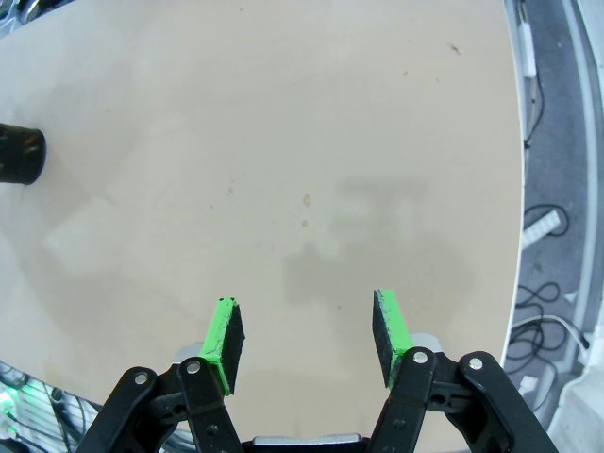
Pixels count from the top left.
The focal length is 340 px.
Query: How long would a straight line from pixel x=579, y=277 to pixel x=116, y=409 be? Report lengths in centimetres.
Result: 152.4 cm
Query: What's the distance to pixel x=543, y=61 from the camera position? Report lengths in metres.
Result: 1.015 m
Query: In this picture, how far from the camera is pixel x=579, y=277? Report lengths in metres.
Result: 1.045 m
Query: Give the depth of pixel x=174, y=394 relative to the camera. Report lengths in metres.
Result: 0.089 m
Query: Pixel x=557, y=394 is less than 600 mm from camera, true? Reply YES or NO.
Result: NO
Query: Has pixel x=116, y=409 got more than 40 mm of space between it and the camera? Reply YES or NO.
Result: YES
